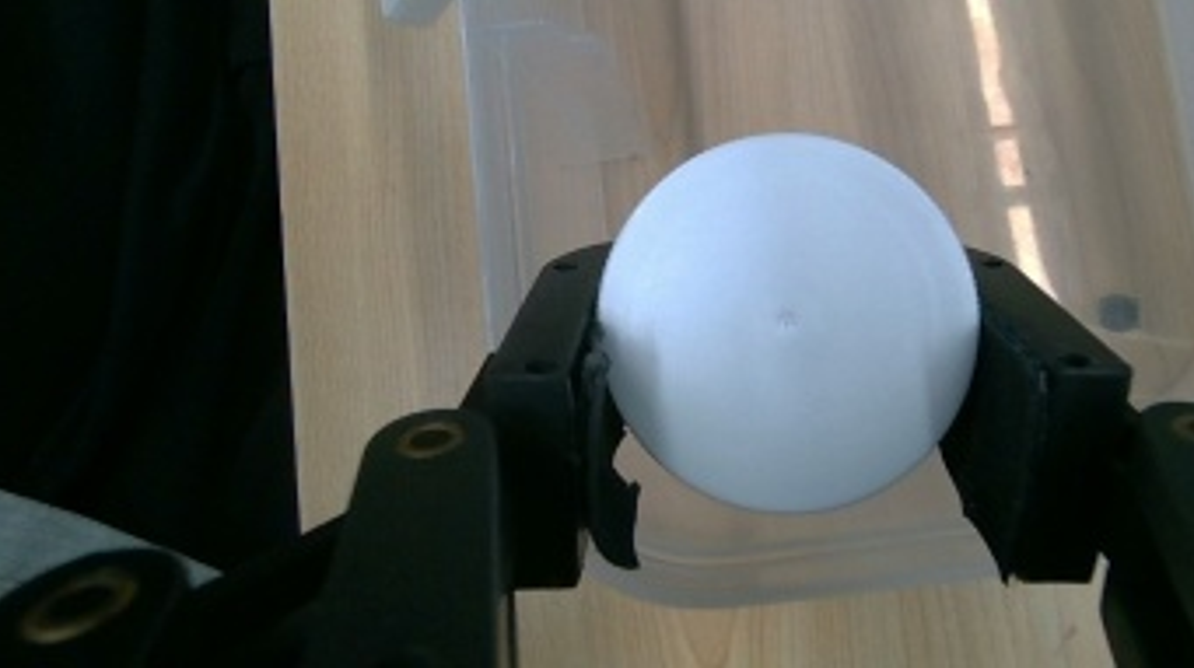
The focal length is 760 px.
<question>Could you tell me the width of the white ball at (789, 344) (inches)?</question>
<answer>1.7 inches or so.</answer>
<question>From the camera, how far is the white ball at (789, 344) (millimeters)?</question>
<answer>Around 82 millimeters.</answer>
